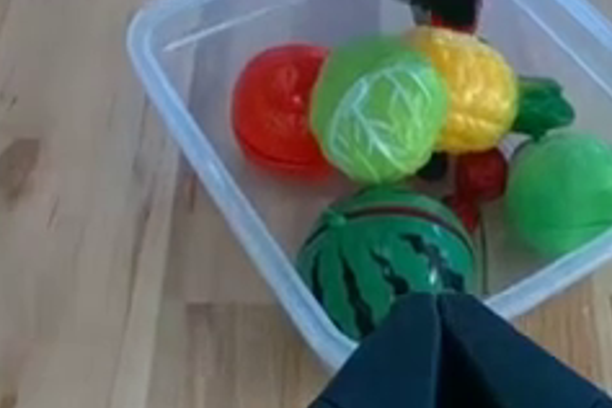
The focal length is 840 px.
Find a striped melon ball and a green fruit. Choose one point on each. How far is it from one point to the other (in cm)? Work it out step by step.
Striped melon ball: at (386, 246), depth ≈ 27.6 cm
Green fruit: at (380, 89), depth ≈ 29.1 cm
Gap across the image ≈ 5.4 cm
Depth gap = 29.1 - 27.6 = 1.5 cm
Distance = sqrt(gap across the image^2 + depth gap^2) = sqrt(5.4^2 + 1.5^2) = 5.6 cm
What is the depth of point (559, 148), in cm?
33.7
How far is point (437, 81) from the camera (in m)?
0.306
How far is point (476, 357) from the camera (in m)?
0.083
